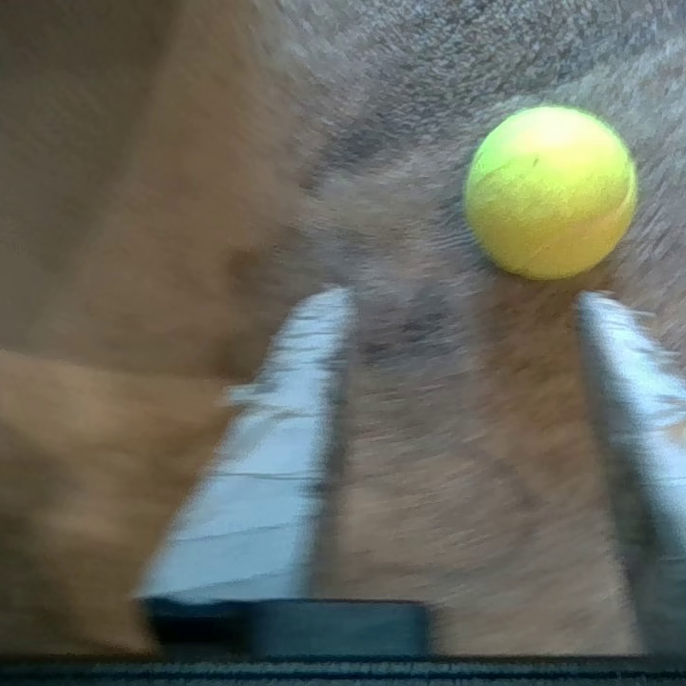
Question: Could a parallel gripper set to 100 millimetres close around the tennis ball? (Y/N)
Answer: Y

